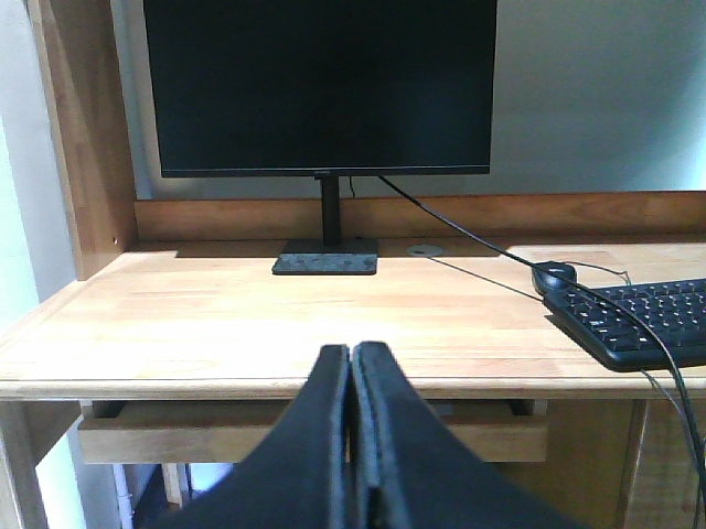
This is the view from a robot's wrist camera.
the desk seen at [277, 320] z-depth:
723mm
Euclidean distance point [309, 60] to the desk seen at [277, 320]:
405mm
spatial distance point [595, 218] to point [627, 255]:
129mm
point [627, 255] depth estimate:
942mm
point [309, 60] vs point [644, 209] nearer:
point [309, 60]
